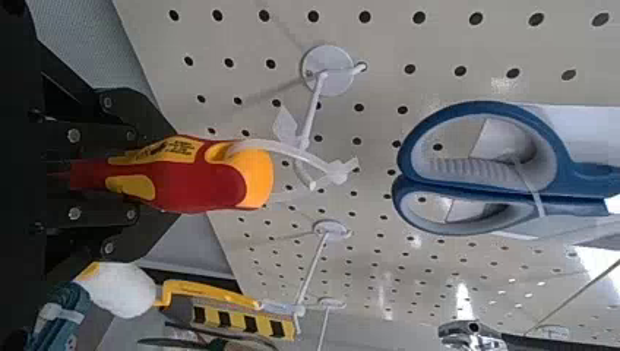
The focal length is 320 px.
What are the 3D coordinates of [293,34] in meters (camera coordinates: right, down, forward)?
(-0.011, -0.086, 0.187)

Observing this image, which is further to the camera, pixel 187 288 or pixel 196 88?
pixel 187 288

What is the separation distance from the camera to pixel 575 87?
181mm

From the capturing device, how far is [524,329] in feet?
1.353

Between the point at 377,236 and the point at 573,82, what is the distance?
19.5 centimetres

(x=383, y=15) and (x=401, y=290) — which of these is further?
(x=401, y=290)

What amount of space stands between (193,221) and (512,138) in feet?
1.234

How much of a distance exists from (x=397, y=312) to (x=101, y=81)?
43.4 centimetres

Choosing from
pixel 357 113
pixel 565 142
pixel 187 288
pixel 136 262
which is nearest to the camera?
pixel 565 142

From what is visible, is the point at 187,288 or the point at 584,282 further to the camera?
the point at 584,282

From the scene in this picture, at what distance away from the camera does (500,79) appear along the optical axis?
18.5cm

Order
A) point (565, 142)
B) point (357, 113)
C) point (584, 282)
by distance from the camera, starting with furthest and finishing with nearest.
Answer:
point (584, 282)
point (357, 113)
point (565, 142)

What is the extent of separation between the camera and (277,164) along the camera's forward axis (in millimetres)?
269

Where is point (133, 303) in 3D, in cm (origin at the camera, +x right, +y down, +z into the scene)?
(-16.3, 11.4, 28.9)

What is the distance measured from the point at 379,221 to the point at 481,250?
0.105 meters

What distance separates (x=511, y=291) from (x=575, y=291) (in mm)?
59

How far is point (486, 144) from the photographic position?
0.416 ft

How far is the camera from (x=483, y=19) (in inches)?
6.48

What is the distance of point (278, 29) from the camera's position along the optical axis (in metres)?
0.187

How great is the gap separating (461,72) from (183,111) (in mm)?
197

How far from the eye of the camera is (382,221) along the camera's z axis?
0.976ft

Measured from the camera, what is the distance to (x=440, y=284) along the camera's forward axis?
0.363 m

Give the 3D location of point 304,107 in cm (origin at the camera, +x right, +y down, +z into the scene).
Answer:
(-0.5, -5.0, 22.2)
